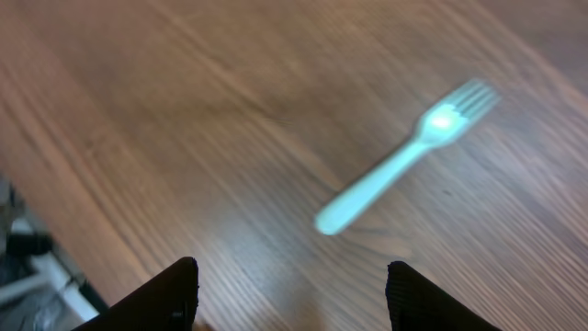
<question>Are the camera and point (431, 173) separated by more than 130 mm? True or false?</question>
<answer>True</answer>
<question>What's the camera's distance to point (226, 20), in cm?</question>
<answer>About 25.9 cm</answer>
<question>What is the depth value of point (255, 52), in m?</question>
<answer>About 0.254 m</answer>
